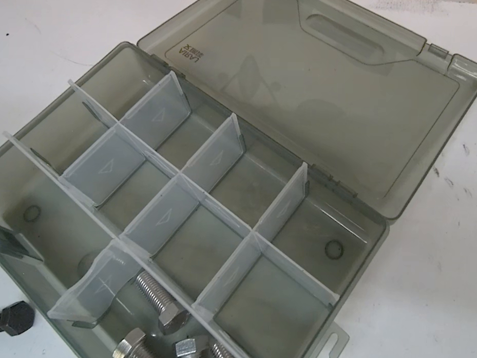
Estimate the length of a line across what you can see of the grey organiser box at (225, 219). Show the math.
True size ~ 40.9 cm
Opposite edges: (73, 349), (432, 44)
Size in the image = sqrt((432 - 73)**2 + (349 - 44)**2) = 471 px
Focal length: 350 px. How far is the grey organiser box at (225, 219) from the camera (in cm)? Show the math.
Depth = focal length * true size / size in the image = 350 * 40.9 / 471 = 30.4 cm
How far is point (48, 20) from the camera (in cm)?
42.6
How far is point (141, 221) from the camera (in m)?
0.25
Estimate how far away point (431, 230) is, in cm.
29.7
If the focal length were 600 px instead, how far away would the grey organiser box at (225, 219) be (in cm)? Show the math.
Depth = focal length * true size / size in the image = 600 * 40.9 / 471 = 52.1 cm
